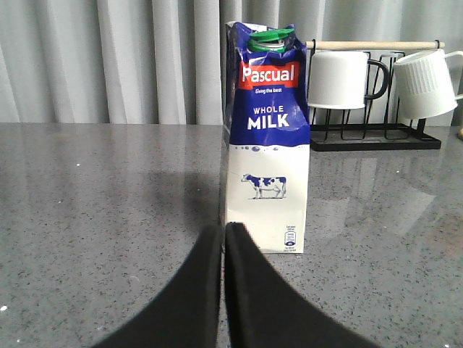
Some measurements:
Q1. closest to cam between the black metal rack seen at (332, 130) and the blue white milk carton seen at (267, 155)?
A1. blue white milk carton

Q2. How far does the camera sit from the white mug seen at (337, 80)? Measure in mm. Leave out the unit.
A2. 552

